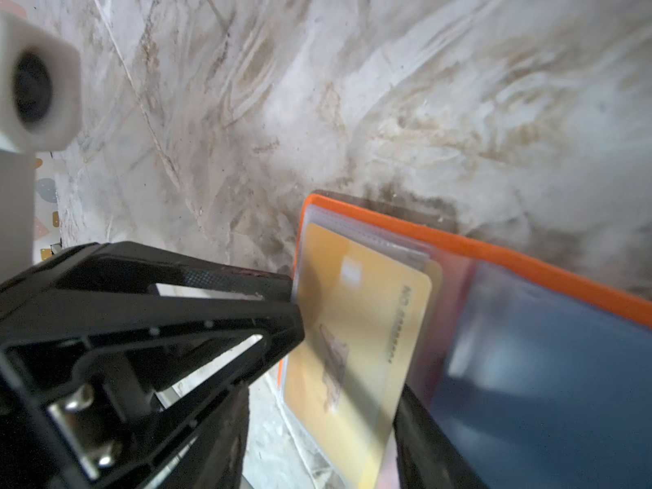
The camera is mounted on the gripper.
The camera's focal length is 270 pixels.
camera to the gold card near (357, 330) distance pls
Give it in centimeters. 9.5 centimeters
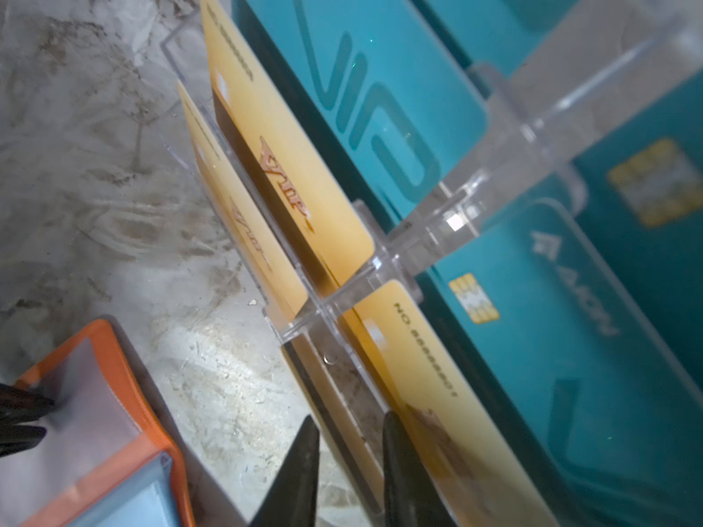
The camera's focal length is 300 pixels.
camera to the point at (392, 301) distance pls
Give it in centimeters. 7.4 centimeters
